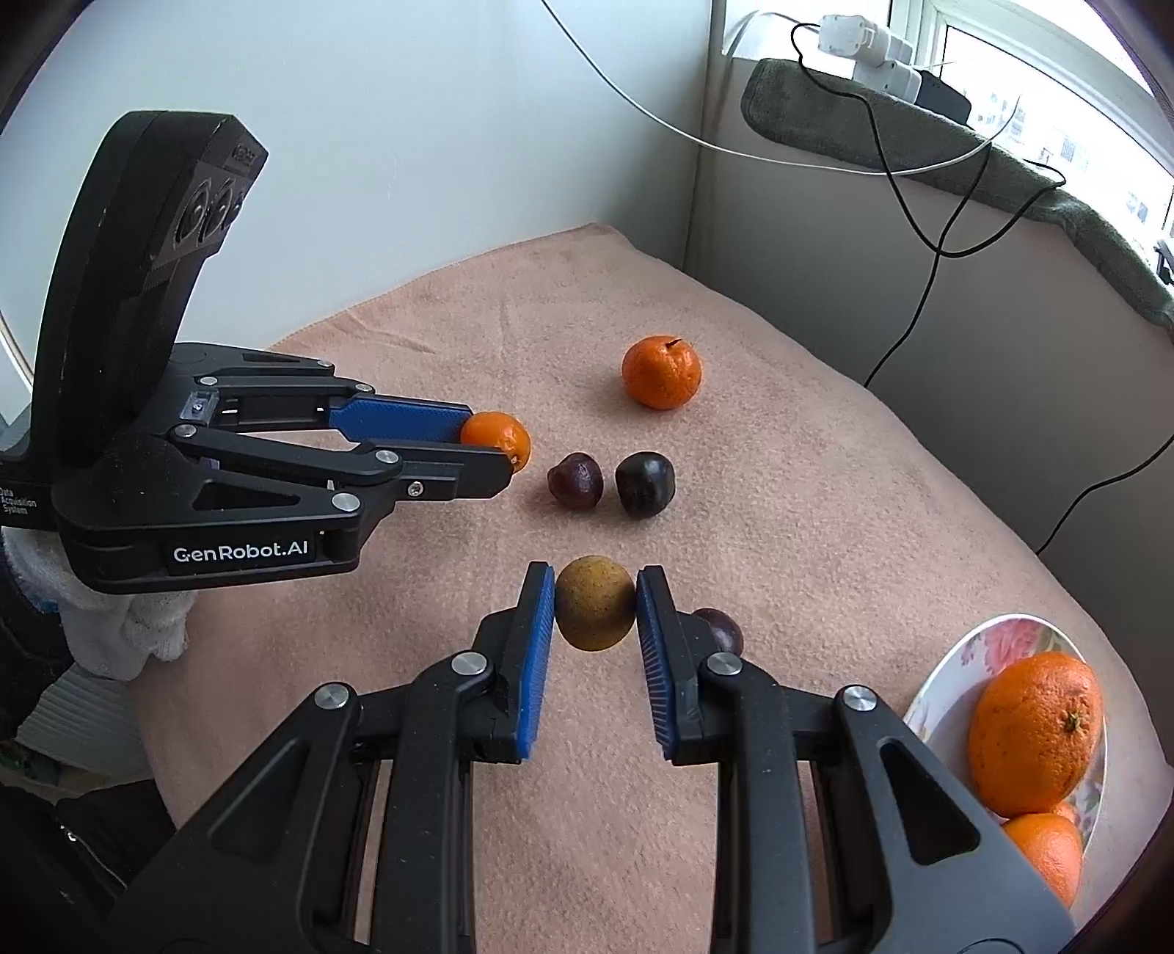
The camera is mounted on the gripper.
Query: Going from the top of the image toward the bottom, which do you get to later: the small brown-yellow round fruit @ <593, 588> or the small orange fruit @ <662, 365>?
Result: the small brown-yellow round fruit
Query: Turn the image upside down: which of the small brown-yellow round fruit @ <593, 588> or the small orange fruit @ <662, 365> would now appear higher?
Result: the small brown-yellow round fruit
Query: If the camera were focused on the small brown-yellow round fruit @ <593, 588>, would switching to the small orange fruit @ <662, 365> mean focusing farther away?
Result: yes
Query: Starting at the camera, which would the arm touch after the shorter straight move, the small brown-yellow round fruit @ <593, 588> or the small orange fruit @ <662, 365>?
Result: the small brown-yellow round fruit
